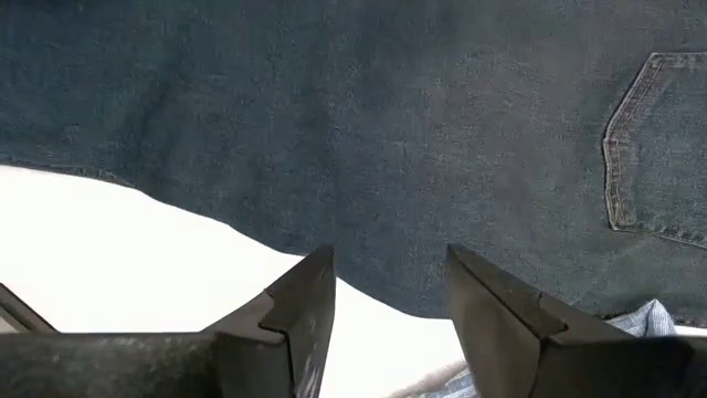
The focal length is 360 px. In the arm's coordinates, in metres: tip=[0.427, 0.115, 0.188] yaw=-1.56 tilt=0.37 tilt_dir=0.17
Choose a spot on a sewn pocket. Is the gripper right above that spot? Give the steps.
Sewn pocket: pixel (656, 131)
Where the gripper would land: (384, 227)
Error right in the image ≈ 0.199 m
Error up in the image ≈ 0.071 m
Image right, in the arm's axes = (cos(yaw), sin(yaw)) = (cos(-1.56), sin(-1.56)) = (0.011, -1.000)
Image up, in the arm's axes = (-sin(yaw), cos(yaw)) = (1.000, 0.011)
Move = error right * image right + error up * image up = 0.199 * (0.011, -1.000) + 0.071 * (1.000, 0.011) = (0.073, -0.198) m
Target = tip + move = (0.427, 0.115) + (0.073, -0.198) = (0.500, -0.083) m
Length of the move = sqrt(0.073^2 + (-0.198)^2) = 0.211 m
Lined up (within 0.02 m)? 0.211 >= 0.02, so no
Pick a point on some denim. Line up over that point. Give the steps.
Denim: pixel (379, 127)
Where the gripper would land: (384, 227)
Error right in the image ≈ -0.003 m
Error up in the image ≈ 0.075 m
Image right, in the arm's axes = (cos(yaw), sin(yaw)) = (cos(-1.56), sin(-1.56)) = (0.011, -1.000)
Image up, in the arm's axes = (-sin(yaw), cos(yaw)) = (1.000, 0.011)
Move = error right * image right + error up * image up = -0.003 * (0.011, -1.000) + 0.075 * (1.000, 0.011) = (0.075, 0.004) m
Target = tip + move = (0.427, 0.115) + (0.075, 0.004) = (0.502, 0.119) m
Length of the move = sqrt(0.075^2 + 0.004^2) = 0.075 m
Already lined up (within 0.02 m)? 0.075 >= 0.02, so no
